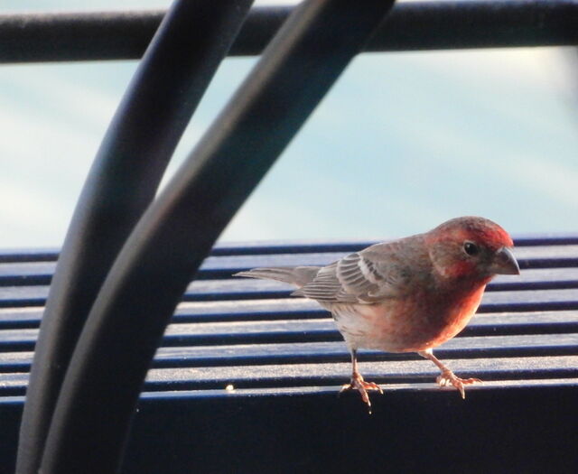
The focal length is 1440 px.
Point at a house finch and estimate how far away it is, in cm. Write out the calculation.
Position in the image: (407, 290)
Opposite edges: (237, 274), (516, 263)
Apparent size = √((516 - 237)² + (274 - 263)²) = 279 px
True size ≈ 12.8 cm
Distance = focal length × true size / apparent size = 1440 × 12.8 / 279 = 66.1 cm
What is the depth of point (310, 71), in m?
0.333
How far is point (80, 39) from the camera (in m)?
0.454
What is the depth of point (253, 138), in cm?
33.5
